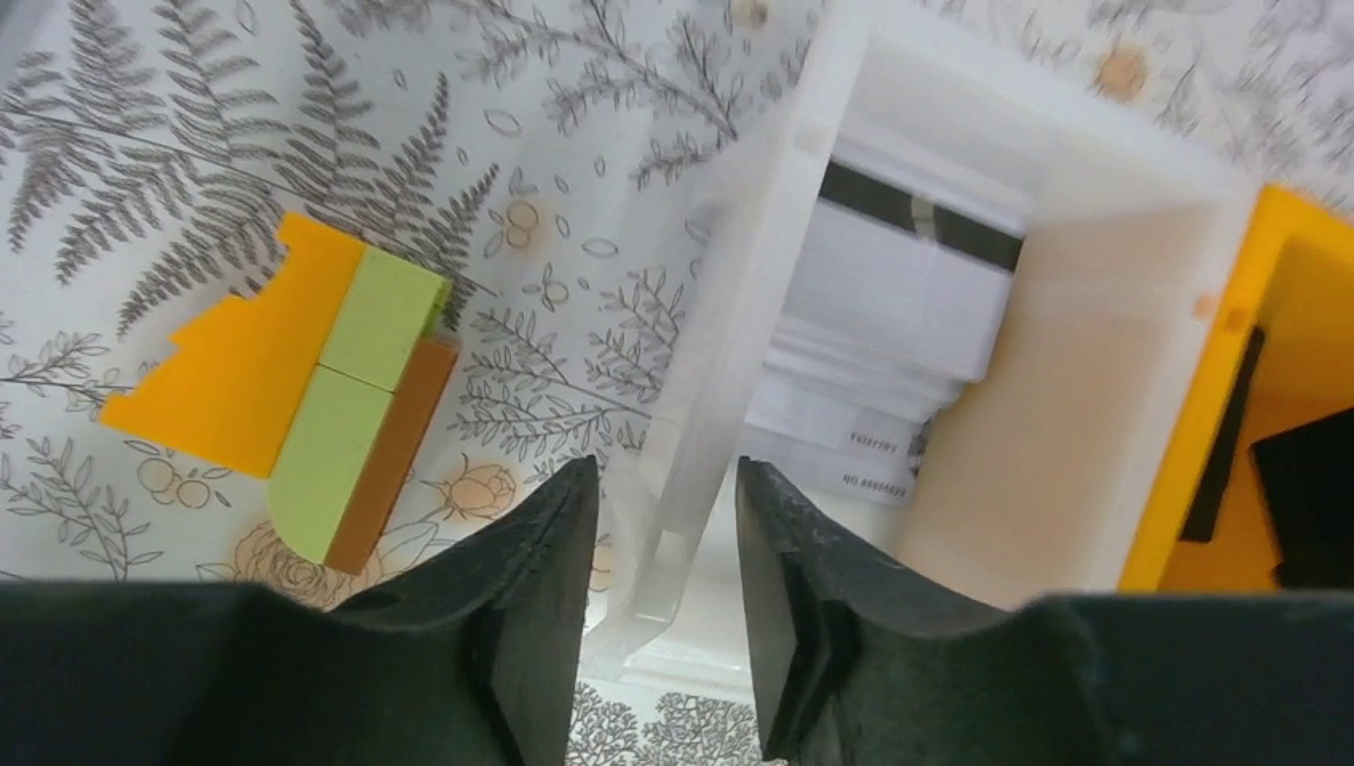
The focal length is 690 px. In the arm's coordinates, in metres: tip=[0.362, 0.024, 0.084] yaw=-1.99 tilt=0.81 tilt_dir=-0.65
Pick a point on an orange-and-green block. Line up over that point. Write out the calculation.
Orange-and-green block: at (304, 383)
Going straight down, the gripper lands at: (669, 476)
Offset right in the picture ≈ -0.082 m
Offset up in the picture ≈ 0.018 m
Picture right, in the arm's axes = (cos(yaw), sin(yaw)) = (cos(-1.99), sin(-1.99)) = (-0.407, -0.913)
Picture up, in the arm's axes = (-sin(yaw), cos(yaw)) = (0.913, -0.407)
Move = offset right × picture right + offset up × picture up = -0.082 × (-0.407, -0.913) + 0.018 × (0.913, -0.407) = (0.050, 0.068) m
New position = tip + move = (0.362, 0.024) + (0.050, 0.068) = (0.412, 0.092) m
Distance to move = √(0.050² + 0.068²) = 0.084 m
Lined up before the move (within 0.02 m)? 0.084 ≥ 0.02, so no
